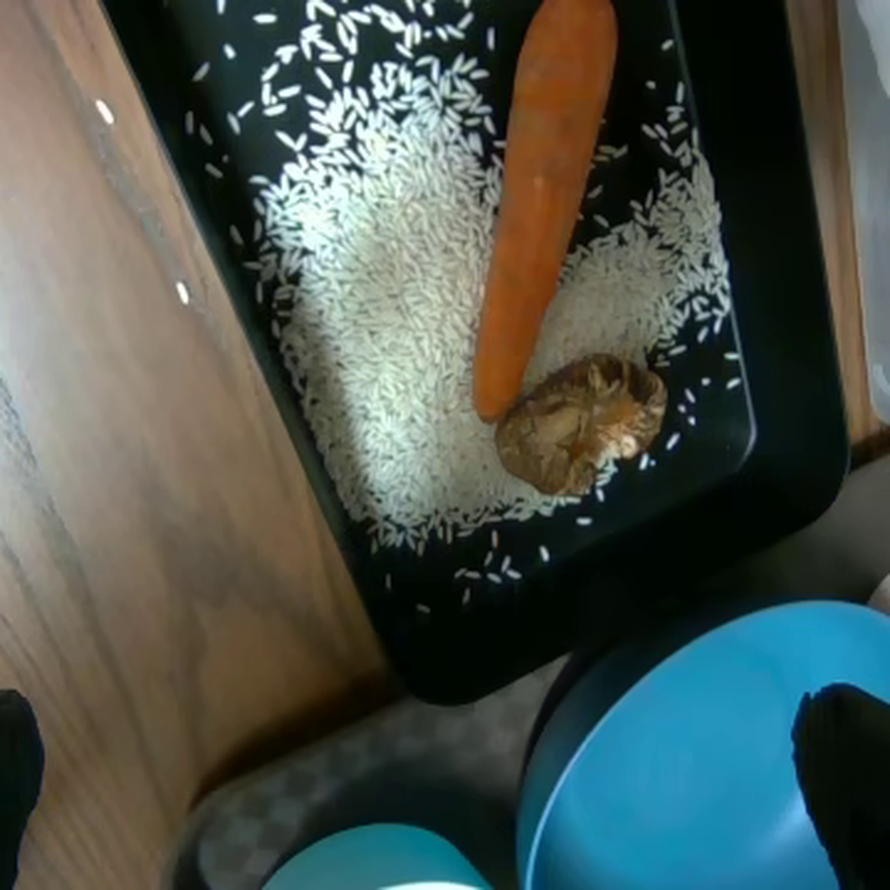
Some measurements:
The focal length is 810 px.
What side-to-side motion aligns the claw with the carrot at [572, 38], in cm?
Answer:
4.4 cm to the right
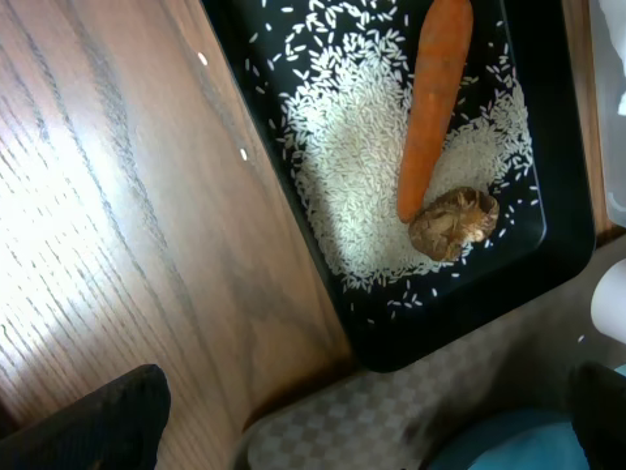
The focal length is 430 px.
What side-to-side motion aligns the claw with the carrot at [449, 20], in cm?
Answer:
4.4 cm to the right
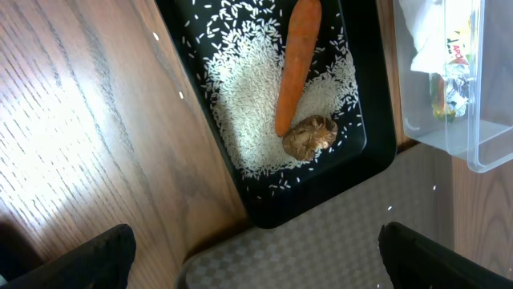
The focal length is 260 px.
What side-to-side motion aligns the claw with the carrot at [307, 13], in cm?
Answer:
4.5 cm to the right
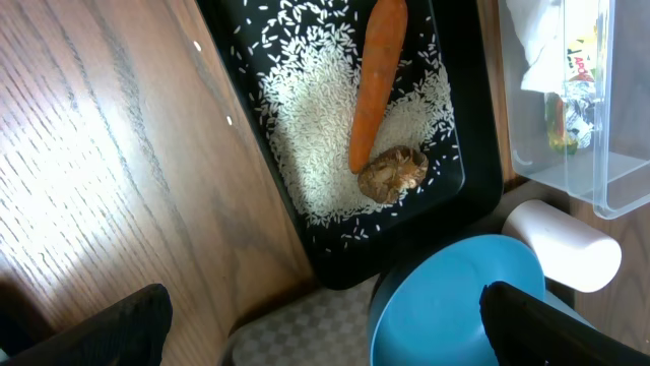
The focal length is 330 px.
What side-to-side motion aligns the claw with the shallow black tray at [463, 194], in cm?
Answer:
13.6 cm to the right
